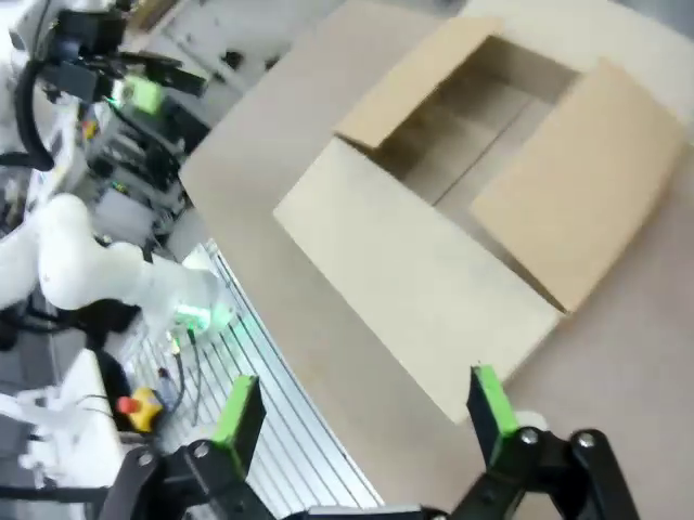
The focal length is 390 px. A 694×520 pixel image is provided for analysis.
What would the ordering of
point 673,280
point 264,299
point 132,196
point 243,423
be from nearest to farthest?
1. point 243,423
2. point 673,280
3. point 264,299
4. point 132,196

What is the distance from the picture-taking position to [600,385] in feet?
1.105

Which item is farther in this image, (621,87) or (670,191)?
(670,191)

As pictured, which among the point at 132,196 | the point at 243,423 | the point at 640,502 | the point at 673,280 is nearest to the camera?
the point at 243,423

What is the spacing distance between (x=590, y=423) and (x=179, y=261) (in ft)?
6.642

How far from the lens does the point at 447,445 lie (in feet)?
1.286

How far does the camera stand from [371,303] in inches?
15.16

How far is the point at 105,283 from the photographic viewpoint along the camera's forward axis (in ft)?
1.887

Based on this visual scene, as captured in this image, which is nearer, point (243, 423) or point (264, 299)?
point (243, 423)

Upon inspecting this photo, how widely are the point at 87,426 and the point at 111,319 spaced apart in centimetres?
133.8

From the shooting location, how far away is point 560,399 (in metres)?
0.353

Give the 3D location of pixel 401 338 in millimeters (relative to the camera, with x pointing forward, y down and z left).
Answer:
(358, 64, -50)

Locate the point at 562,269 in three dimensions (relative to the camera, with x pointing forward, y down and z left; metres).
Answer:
(0.292, 0.000, -0.176)

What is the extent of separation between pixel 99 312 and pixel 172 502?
2.241 meters

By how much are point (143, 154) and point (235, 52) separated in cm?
89.8

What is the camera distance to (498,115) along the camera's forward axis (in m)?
0.491

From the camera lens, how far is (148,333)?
2.927 ft

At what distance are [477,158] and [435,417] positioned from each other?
328 millimetres

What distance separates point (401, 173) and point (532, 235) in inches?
10.37

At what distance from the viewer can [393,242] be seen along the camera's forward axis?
15.51 inches

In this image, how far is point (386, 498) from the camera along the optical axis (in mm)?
400

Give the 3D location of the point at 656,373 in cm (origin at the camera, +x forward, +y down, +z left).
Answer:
(31.0, 10.8, -32.1)

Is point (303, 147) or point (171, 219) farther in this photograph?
point (171, 219)
